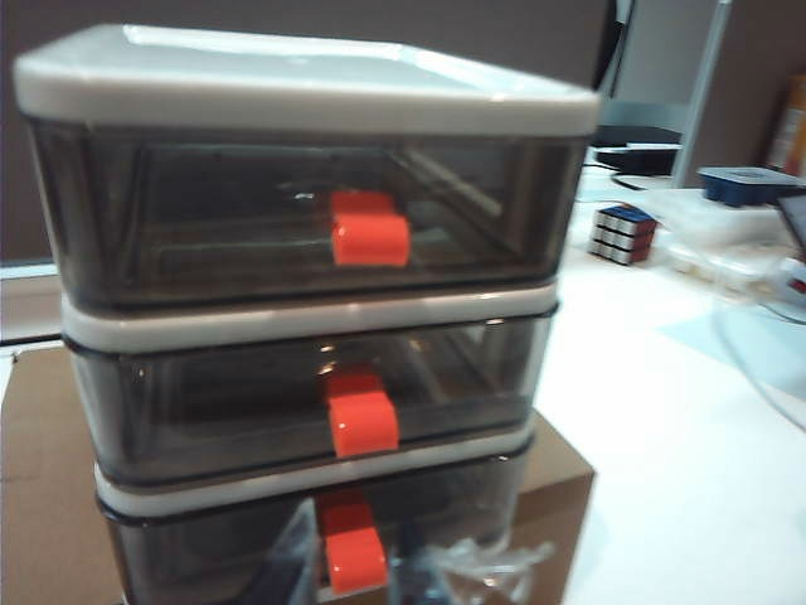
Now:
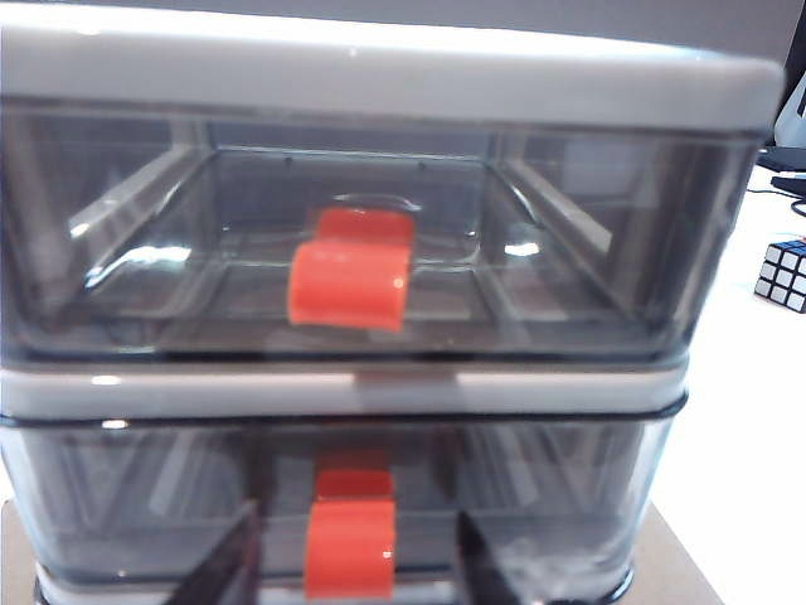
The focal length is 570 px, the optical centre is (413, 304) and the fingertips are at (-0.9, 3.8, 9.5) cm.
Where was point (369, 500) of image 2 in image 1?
[369, 392]
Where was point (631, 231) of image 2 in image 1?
[515, 201]
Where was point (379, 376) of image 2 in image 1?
[373, 303]
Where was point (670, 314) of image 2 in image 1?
[543, 252]
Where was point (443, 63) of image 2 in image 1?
[415, 99]
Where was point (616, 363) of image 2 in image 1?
[516, 284]
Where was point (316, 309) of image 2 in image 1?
[357, 252]
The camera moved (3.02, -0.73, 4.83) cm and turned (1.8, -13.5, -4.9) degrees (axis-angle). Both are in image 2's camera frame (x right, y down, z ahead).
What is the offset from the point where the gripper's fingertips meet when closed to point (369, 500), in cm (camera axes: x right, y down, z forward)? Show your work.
In image 1: (369, 392)
Lens distortion: small
Without the rotation = (369, 392) rotated by (-1.8, 13.5, 4.9) degrees = (496, 413)
Disparity in x = 496 - 369 = 127 px
Pixels from centre = 496 - 413 = 83 px
Depth = (focal length * move right - pixels from centre * move ahead) / disparity = (570 * 3.02 - 83 * 4.83) / 127 = (1721.4 - 400.89) / 127 = 1320.51 / 127 = 10.4 cm
Right of the camera = (x - centre x) * depth / focal length = (369 - 413) * 10.4 / 570 = -0.8 cm
Down from the camera = (y - centre y) * depth / focal length = (500 - 304) * 10.4 / 570 = 3.6 cm
From the fingertips = (right, down, depth) - fingertips = (-0.8, 3.6, 10.4) - (-0.9, 3.8, 9.5) = (0.1, -0.2, 0.9) cm
Between the fingers? maybe
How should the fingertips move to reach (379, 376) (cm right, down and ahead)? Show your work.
In image 1: (373, 303)
Lens distortion: small
Without the rotation = (373, 303) rotated by (-1.8, 13.5, 4.9) degrees = (508, 323)
Disparity in x = 508 - 379 = 129 px
Pixels from centre = 508 - 413 = 95 px
Depth = (focal length * move right - pixels from centre * move ahead) / disparity = (570 * 3.02 - 95 * 4.83) / 129 = (1721.4 - 458.85) / 129 = 1262.55 / 129 = 9.8 cm
Right of the camera = (x - centre x) * depth / focal length = (379 - 413) * 9.8 / 570 = -0.6 cm
Down from the camera = (y - centre y) * depth / focal length = (376 - 304) * 9.8 / 570 = 1.2 cm
From the fingertips = (right, down, depth) - fingertips = (-0.6, 1.2, 9.8) - (-0.9, 3.8, 9.5) = (0.3, -2.6, 0.3) cm
Between the fingers? no
